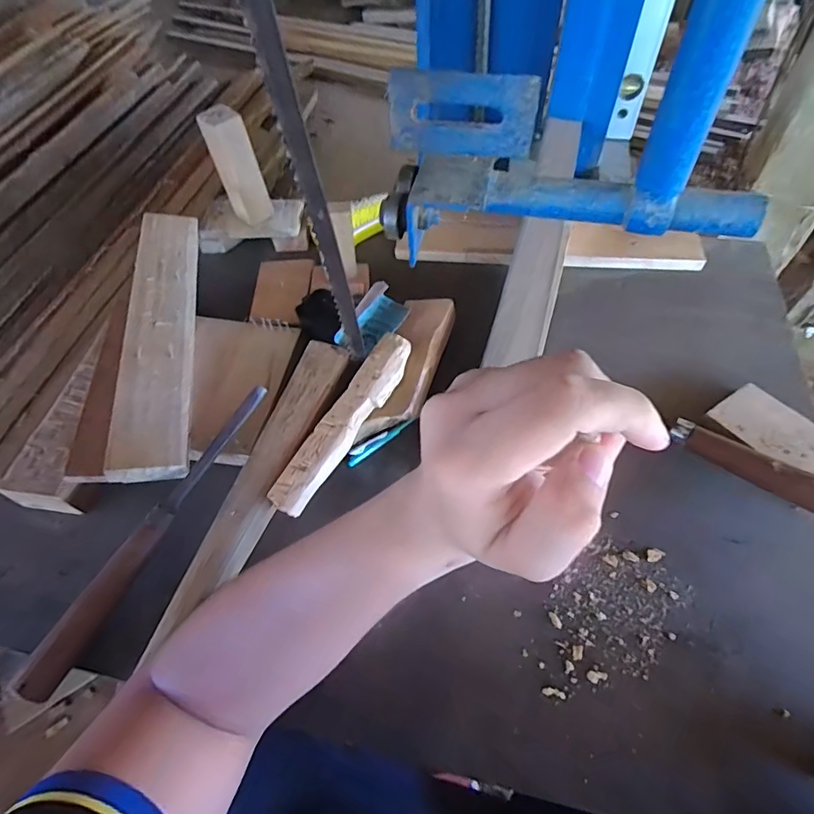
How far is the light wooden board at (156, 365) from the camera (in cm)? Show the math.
Endpoints: (163, 214), (144, 481)
Real size: about 29.8 cm
Size in the image = sqrt((163 - 144)^2 + (481 - 214)^2) = 268 px
Focal length: about 480 px
Depth = focal length * real size / size in the image = 480 * 29.8 / 268 = 53.4 cm
